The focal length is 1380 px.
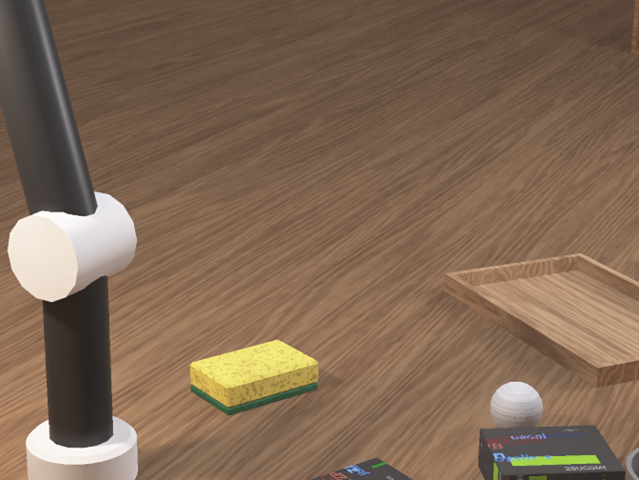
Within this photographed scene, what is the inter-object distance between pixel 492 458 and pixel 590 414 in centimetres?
16.4

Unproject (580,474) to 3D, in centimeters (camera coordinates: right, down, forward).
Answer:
(17.7, 15.9, 94.5)

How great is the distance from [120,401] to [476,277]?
41.9cm

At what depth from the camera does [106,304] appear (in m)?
0.940

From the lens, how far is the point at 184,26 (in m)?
2.835

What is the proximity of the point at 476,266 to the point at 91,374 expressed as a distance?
23.36 inches

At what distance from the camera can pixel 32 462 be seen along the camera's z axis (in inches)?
37.67

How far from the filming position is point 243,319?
4.218 feet

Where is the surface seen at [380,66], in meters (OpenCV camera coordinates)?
(0.108, -0.307, 2.454)

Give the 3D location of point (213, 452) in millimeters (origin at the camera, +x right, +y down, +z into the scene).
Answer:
(-79, 158, 1029)

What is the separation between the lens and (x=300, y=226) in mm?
1560

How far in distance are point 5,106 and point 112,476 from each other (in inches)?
10.39

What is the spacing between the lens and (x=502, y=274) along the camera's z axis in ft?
4.538

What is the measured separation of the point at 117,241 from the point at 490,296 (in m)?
0.479

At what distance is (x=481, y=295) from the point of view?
1304mm

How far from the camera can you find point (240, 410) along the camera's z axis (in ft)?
3.588

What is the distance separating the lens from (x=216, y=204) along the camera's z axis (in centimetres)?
163.7

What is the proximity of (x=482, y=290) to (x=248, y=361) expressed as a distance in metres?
0.324
